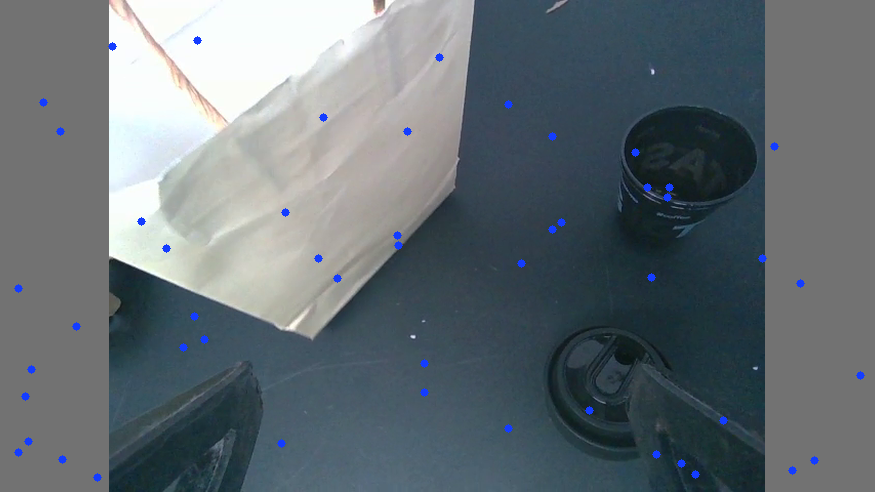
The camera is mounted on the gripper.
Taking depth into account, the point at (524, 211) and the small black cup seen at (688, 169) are 14.6 cm apart.
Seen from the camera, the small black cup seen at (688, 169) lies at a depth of 34.2 cm.
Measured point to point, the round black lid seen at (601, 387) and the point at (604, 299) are 10.3 cm apart.
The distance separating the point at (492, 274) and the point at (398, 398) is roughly 14.3 cm.
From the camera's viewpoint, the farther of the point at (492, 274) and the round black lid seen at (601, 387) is the point at (492, 274).
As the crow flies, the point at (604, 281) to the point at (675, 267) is 6.1 cm.
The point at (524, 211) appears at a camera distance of 40.5 cm.
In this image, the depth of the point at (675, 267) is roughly 34.9 cm.
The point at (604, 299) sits 35.3 cm from the camera.
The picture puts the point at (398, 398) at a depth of 35.9 cm.
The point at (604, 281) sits 35.9 cm from the camera.
